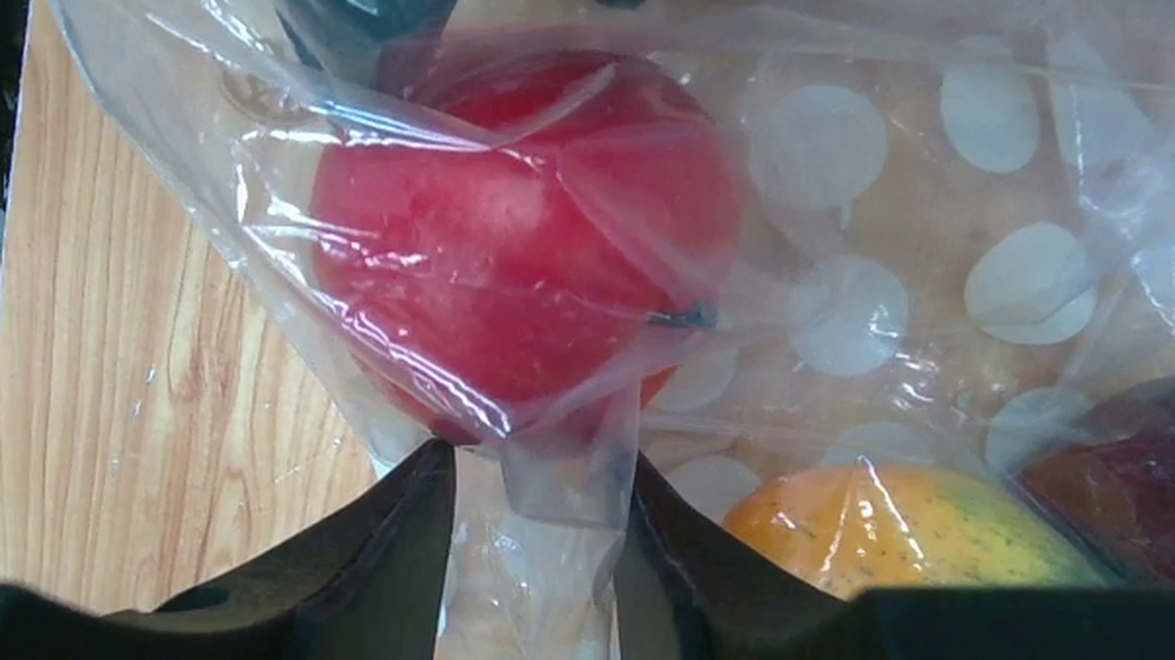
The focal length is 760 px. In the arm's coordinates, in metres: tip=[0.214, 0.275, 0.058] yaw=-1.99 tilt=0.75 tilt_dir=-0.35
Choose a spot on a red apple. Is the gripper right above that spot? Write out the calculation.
Red apple: at (486, 274)
Spot straight below the gripper: (529, 461)
Error right in the image: about -0.004 m
Error up in the image: about 0.036 m
Image right, in the arm's axes = (cos(yaw), sin(yaw)) = (cos(-1.99), sin(-1.99)) = (-0.407, -0.913)
Image up, in the arm's axes = (-sin(yaw), cos(yaw)) = (0.913, -0.407)
Move = error right * image right + error up * image up = -0.004 * (-0.407, -0.913) + 0.036 * (0.913, -0.407) = (0.034, -0.011) m
Goal = tip + move = (0.214, 0.275) + (0.034, -0.011) = (0.248, 0.264) m
Length of the move = sqrt(0.034^2 + (-0.011)^2) = 0.036 m
Lined up (within 0.02 m)? 0.036 >= 0.02, so no
